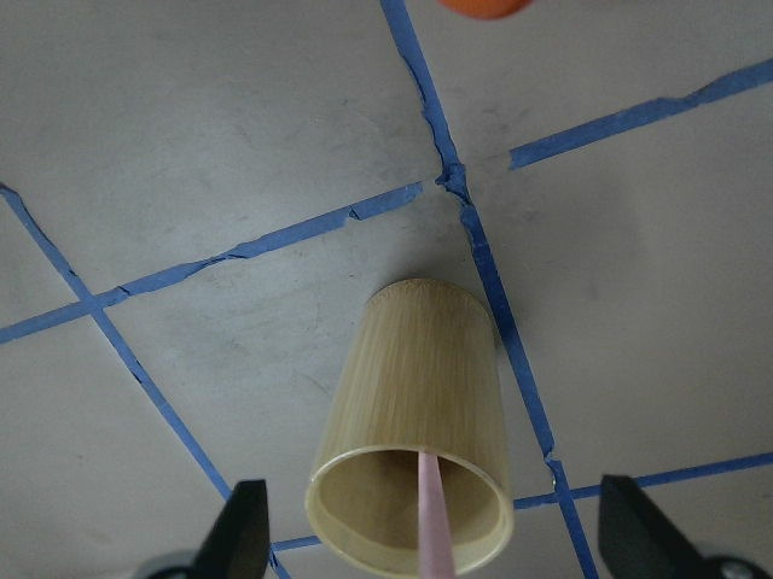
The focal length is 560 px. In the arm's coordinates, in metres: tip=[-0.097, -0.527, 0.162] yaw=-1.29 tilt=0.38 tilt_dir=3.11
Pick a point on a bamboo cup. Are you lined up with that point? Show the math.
Bamboo cup: pixel (419, 385)
Spot straight below the gripper: (447, 264)
Gap right in the picture: about -0.009 m
Gap up in the picture: about -0.016 m
Picture right, in the arm's axes = (cos(yaw), sin(yaw)) = (cos(-1.29), sin(-1.29)) = (0.277, -0.961)
Picture up, in the arm's axes = (-sin(yaw), cos(yaw)) = (0.961, 0.277)
Move = gap right * picture right + gap up * picture up = -0.009 * (0.277, -0.961) + (-0.016) * (0.961, 0.277) = (-0.018, 0.004) m
Goal = tip + move = (-0.097, -0.527) + (-0.018, 0.004) = (-0.115, -0.523) m
Distance to move = sqrt((-0.018)^2 + 0.004^2) = 0.018 m
Lined up (within 0.02 m)? 0.018 < 0.02, so yes
